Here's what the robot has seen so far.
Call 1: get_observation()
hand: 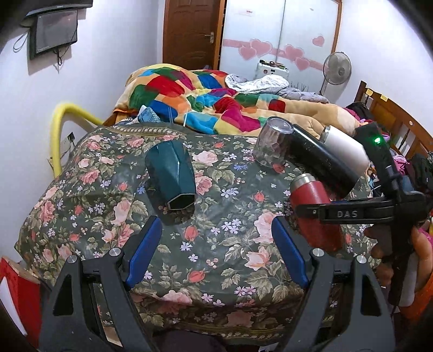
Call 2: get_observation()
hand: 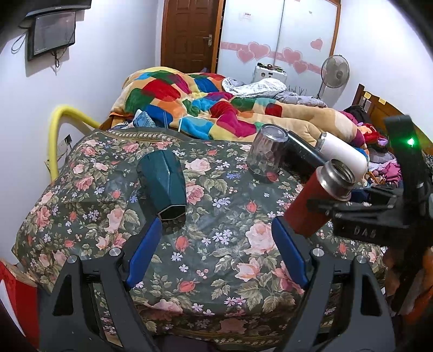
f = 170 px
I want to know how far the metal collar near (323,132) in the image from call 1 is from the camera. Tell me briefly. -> It's 0.323 m away.
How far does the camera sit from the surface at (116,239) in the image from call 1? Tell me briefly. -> Depth: 0.241 m.
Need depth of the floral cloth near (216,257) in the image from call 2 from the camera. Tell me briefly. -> Looks like 0.207 m.
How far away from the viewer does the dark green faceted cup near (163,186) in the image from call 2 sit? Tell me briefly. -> Estimated at 0.211 m.
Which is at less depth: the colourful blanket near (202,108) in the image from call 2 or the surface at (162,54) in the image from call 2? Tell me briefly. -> That would be the colourful blanket near (202,108) in the image from call 2.
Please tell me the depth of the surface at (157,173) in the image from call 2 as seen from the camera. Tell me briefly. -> The depth is 0.221 m.
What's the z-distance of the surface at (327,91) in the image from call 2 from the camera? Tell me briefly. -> About 1.707 m.
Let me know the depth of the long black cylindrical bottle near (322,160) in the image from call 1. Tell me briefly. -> Depth: 0.282 m.
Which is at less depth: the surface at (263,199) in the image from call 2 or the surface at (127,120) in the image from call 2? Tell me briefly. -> That would be the surface at (263,199) in the image from call 2.
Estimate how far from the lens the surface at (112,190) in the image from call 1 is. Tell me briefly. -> Somewhere near 0.281 m.
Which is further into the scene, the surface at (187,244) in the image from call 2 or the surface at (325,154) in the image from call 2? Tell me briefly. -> The surface at (325,154) in the image from call 2, I'd say.
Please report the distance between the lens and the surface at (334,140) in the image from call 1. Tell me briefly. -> The surface at (334,140) in the image from call 1 sits about 0.301 m away.
